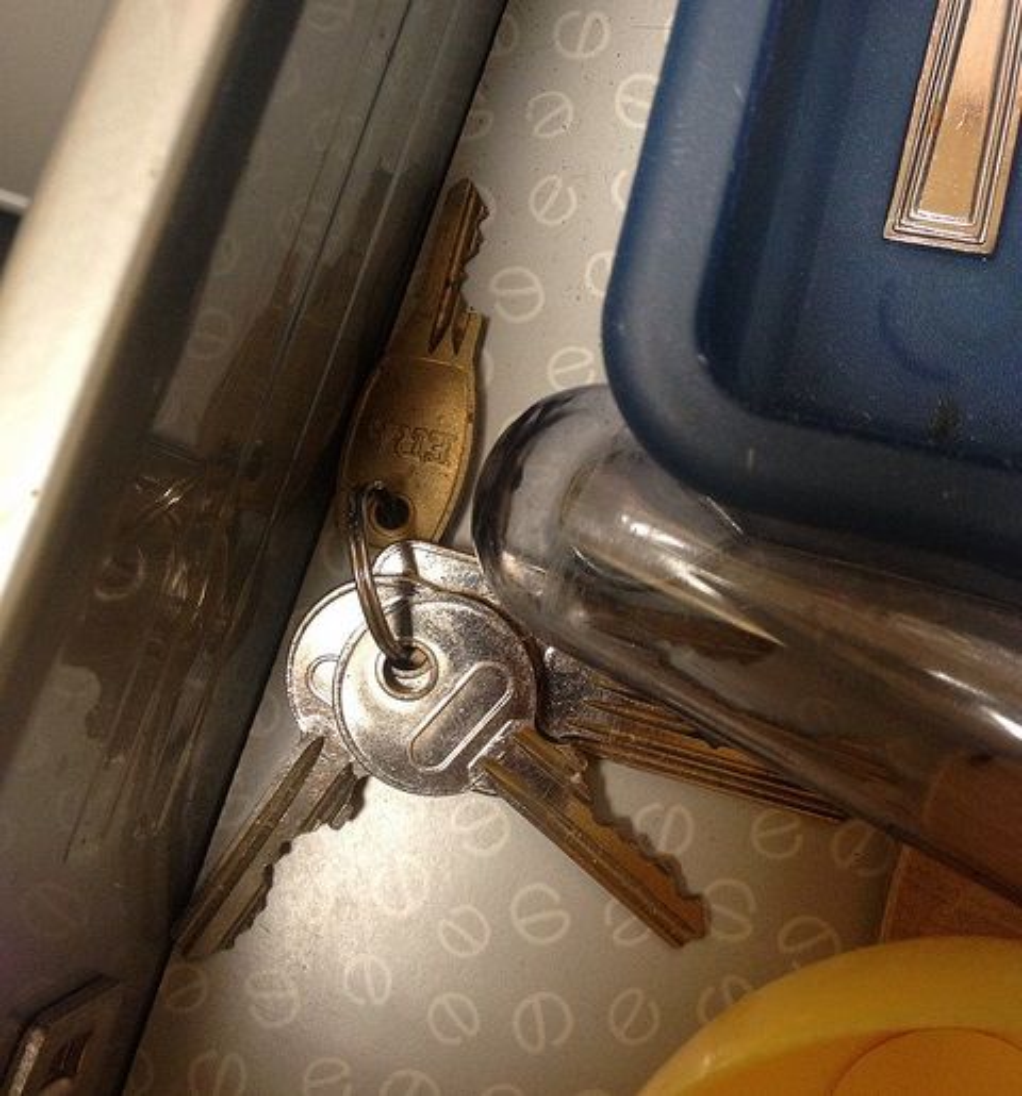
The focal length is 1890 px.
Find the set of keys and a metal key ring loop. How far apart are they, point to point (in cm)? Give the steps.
Set of keys: pixel (452, 660), depth ≈ 22.1 cm
Metal key ring loop: pixel (369, 579), depth ≈ 21.6 cm
Difference across the image ≈ 1.3 cm
Depth difference = 22.1 − 21.6 = 0.5 cm
Total distance = √(difference across the image² + depth difference²) = √(1.3² + 0.5²) = 1.4 cm
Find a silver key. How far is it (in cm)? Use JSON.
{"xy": [616, 707], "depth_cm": 21.8}
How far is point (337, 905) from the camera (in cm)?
22.5
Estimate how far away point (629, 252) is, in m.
0.16
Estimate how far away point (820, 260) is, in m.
0.17
